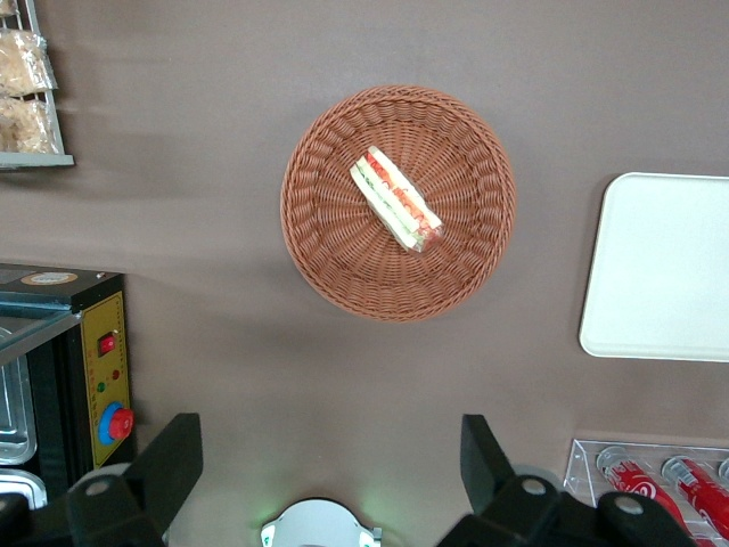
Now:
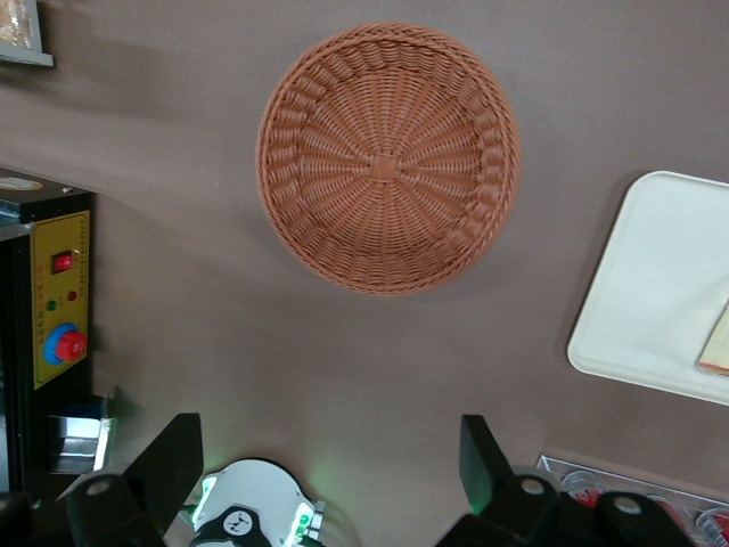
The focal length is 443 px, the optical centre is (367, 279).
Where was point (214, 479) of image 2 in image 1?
[273, 527]
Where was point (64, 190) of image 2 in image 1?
[98, 276]
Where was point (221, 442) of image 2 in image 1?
[275, 490]
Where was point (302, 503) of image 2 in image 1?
[361, 533]
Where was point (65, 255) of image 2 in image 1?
[108, 337]
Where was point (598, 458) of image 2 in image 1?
[624, 432]
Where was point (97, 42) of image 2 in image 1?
[113, 137]
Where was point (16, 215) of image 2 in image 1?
[68, 307]
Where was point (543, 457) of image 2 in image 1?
[576, 441]
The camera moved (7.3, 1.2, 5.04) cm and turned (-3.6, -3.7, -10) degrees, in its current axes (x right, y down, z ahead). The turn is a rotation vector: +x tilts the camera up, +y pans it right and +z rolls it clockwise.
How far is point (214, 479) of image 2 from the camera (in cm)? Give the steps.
In image 1: (273, 527)
Lens distortion: small
With the camera's turn undone = (273, 527) rotated by (3.6, 3.7, 10) degrees = (268, 472)
Disparity in x = 268 − 214 = 54 px
Pixels from centre = 268 − 367 = -99 px
Depth = (focal length × move right − pixels from centre × move ahead) ÷ disparity = (443 × 7.3 − (-99) × 5.04) ÷ 54 = (3233.9 − (-498.96)) ÷ 54 = 3732.86 ÷ 54 = 69.1 cm
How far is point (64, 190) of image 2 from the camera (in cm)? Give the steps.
In image 1: (98, 276)
Lens distortion: small
With the camera's turn undone = (98, 276) rotated by (3.6, 3.7, 10) degrees = (141, 206)
Disparity in x = 141 − 64 = 77 px
Pixels from centre = 141 − 367 = -226 px
Depth = (focal length × move right − pixels from centre × move ahead) ÷ disparity = (443 × 7.3 − (-226) × 5.04) ÷ 77 = (3233.9 − (-1139.04)) ÷ 77 = 4372.94 ÷ 77 = 56.8 cm
